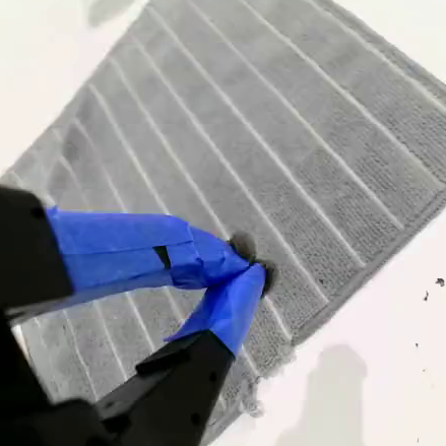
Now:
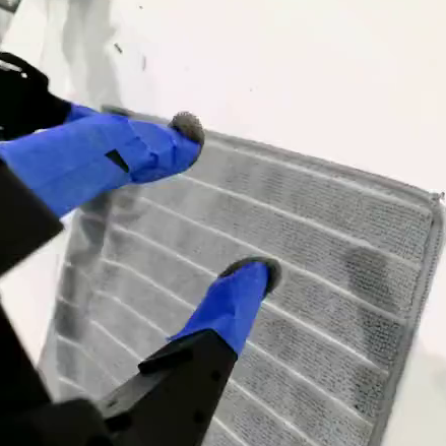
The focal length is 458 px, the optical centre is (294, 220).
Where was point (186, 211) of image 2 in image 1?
[245, 57]
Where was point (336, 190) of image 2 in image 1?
[403, 88]
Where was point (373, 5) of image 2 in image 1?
out of view
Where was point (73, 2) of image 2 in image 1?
out of view
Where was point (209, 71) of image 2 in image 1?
out of view
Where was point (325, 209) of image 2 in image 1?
[382, 103]
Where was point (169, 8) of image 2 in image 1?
out of view
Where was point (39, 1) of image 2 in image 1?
out of view
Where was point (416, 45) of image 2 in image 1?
out of view
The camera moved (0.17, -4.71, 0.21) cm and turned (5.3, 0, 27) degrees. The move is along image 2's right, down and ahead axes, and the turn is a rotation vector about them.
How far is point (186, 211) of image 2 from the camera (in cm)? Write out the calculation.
In image 1: (245, 57)
Lens distortion: small
With the camera's turn undone = (245, 57) rotated by (-5.3, 0, -27) degrees = (189, 140)
Shift in y = 140 − 211 = -71 px
Pixels from centre = 140 − 220 = -80 px
Depth = (focal length × move down − pixels from centre × move ahead) ÷ shift = (458 × (-4.71) − (-80) × 0.21) ÷ (-71) = (-2157.18 − (-16.8)) ÷ (-71) = -2140.38 ÷ (-71) = 30.1 cm
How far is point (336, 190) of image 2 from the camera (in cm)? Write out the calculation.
In image 1: (403, 88)
Lens distortion: small
With the camera's turn undone = (403, 88) rotated by (-5.3, 0, -27) degrees = (340, 98)
Shift in y = 98 − 190 = -92 px
Pixels from centre = 98 − 220 = -122 px
Depth = (focal length × move down − pixels from centre × move ahead) ÷ shift = (458 × (-4.71) − (-122) × 0.21) ÷ (-92) = (-2157.18 − (-25.62)) ÷ (-92) = -2131.56 ÷ (-92) = 23.2 cm
